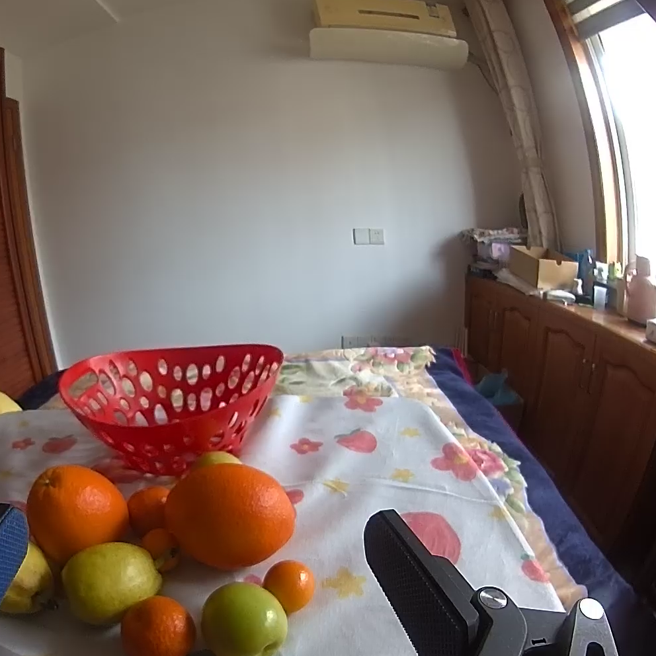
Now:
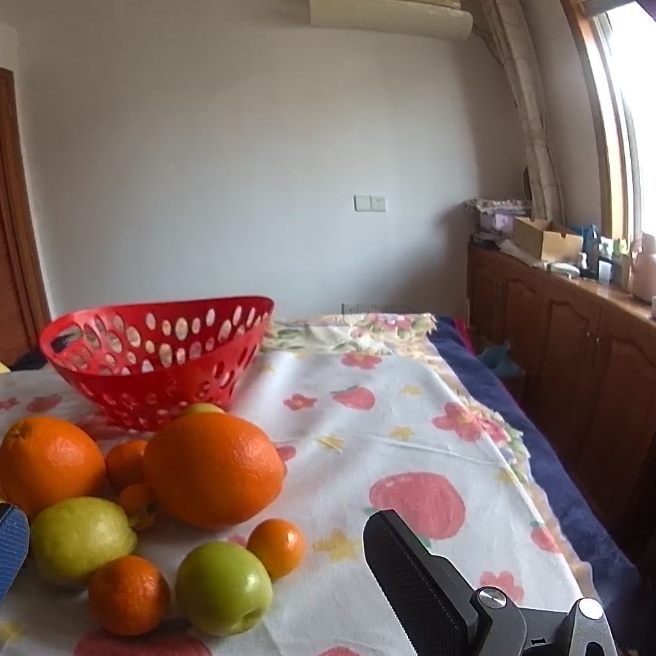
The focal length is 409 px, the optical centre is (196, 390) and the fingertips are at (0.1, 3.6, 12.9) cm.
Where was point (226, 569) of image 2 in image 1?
[246, 606]
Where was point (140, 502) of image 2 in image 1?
[164, 546]
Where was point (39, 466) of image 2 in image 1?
[69, 514]
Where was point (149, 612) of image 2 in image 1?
[179, 646]
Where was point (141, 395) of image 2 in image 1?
[159, 443]
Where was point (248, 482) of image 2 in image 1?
[264, 530]
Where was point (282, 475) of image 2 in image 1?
[292, 520]
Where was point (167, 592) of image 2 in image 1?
[193, 628]
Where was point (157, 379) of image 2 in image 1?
[174, 429]
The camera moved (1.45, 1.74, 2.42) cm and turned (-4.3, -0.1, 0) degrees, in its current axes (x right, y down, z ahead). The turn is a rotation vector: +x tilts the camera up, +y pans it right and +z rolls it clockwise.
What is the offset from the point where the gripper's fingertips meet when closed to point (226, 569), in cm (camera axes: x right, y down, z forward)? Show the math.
In image 1: (246, 606)
Lens distortion: too large to triangulate
Depth ≈ 19.1 cm
Right of the camera ≈ 1.5 cm
Down from the camera ≈ 9.0 cm
From the fingertips = (right, down, depth) − fingertips = (1.5, 9.0, 19.1) − (0.1, 3.6, 12.9) = (1.4, 5.4, 6.2) cm
Would the fingertips close on that exact spot? no
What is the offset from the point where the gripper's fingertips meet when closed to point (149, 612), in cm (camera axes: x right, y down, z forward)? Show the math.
In image 1: (179, 646)
Lens distortion: too large to triangulate
Depth ≈ 19.0 cm
Right of the camera ≈ -2.4 cm
Down from the camera ≈ 11.6 cm
From the fingertips = (right, down, depth) − fingertips = (-2.4, 11.6, 19.0) − (0.1, 3.6, 12.9) = (-2.5, 8.0, 6.1) cm
Would the fingertips close on that exact spot? no
